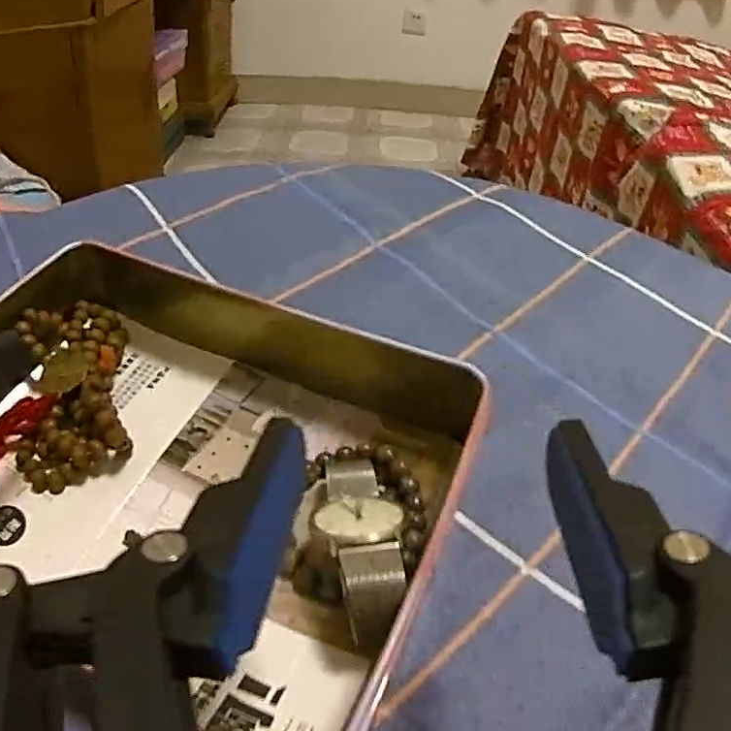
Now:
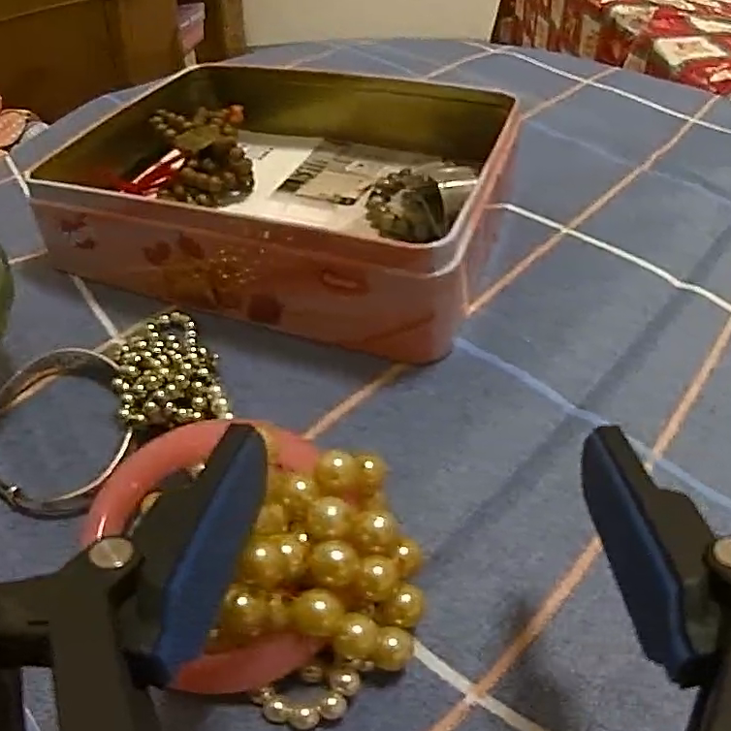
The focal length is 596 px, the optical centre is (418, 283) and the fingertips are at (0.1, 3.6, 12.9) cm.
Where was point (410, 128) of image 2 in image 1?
[349, 358]
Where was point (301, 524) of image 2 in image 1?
out of view
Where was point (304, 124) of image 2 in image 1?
[213, 329]
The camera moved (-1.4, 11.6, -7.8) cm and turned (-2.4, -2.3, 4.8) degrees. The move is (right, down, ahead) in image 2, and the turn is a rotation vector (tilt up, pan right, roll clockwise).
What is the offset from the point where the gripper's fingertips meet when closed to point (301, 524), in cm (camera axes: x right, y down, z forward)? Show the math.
Match in image 1: out of view, so can't triangulate
Depth by eye ≈ 12.3 cm
Right of the camera ≈ -2.6 cm
Down from the camera ≈ 5.3 cm
Offset = (right, down, depth) - fingertips = (-2.6, 5.3, 12.3) - (0.1, 3.6, 12.9) = (-2.7, 1.7, -0.6) cm
Would closing now pinch that exact spot? maybe
